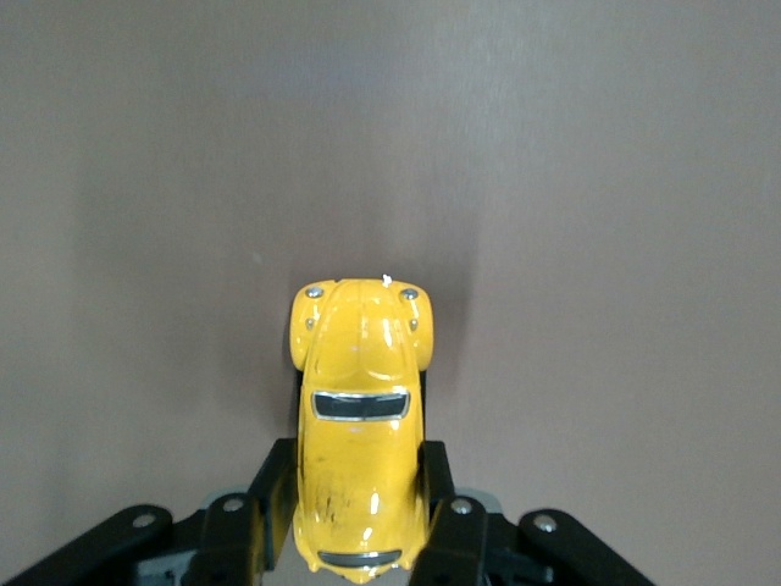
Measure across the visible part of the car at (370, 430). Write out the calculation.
True size ≈ 3.7 cm
Edge pixels: (299, 430), (422, 430)
Size in pixels = 422 − 299 = 123 px
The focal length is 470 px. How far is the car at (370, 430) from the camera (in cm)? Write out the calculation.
Distance = focal length × true size / size in pixels = 470 × 3.7 / 123 = 14.1 cm
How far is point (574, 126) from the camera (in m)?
0.172
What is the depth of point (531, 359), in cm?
17.6
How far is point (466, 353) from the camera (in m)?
0.174
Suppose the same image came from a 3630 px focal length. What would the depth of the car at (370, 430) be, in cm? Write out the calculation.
Distance = focal length × true size / size in pixels = 3630 × 3.7 / 123 = 109.2 cm
